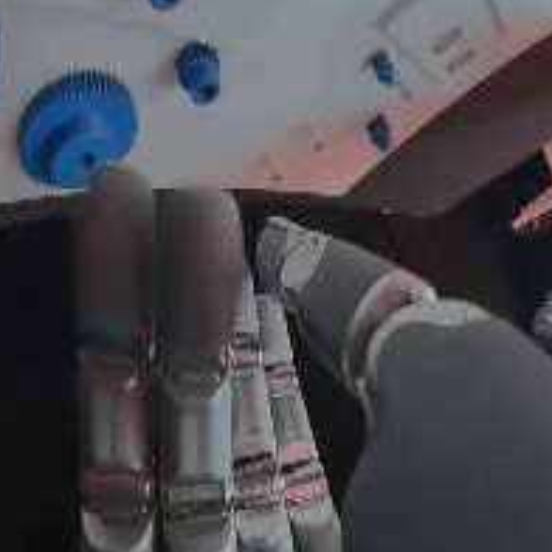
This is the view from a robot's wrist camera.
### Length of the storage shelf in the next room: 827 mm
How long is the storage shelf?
The storage shelf is 827 mm long.

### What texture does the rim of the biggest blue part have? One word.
Ridged

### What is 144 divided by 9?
144 divided by 9 is 16.

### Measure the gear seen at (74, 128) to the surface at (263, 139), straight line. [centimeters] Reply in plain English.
From the gear seen at (74, 128) to the surface at (263, 139) it is 14.6cm.

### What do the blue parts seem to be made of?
The blue parts seem to be made of plastic.

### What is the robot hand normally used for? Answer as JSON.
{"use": "grasping and handling objects"}

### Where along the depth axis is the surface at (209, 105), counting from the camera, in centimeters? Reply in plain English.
Measured from the camera, the surface at (209, 105) is 23.4cm away.

